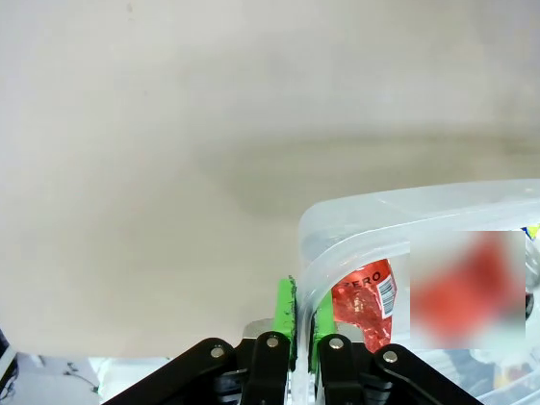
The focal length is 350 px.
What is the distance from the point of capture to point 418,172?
0.367 metres

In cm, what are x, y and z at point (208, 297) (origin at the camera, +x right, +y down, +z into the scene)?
(-7.5, 11.4, 40.5)

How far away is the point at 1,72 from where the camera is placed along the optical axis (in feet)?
0.963

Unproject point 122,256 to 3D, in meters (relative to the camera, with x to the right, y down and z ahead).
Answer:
(-0.172, 0.061, 0.379)

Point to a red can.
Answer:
[366,301]

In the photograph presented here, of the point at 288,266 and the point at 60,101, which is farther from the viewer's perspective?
the point at 288,266

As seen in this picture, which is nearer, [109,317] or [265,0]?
[265,0]

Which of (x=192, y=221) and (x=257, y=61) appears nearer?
(x=257, y=61)

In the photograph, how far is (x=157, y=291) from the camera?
39.8cm

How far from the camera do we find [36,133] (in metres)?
0.322

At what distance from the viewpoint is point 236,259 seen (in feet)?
1.277

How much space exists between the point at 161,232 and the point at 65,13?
0.264 meters

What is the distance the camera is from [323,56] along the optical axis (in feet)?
1.047

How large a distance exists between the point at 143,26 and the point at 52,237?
0.263m

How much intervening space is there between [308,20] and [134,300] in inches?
14.71

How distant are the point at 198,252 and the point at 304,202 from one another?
0.130 meters

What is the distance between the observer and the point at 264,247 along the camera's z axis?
1.267 ft

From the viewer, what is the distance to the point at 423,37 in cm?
31.5
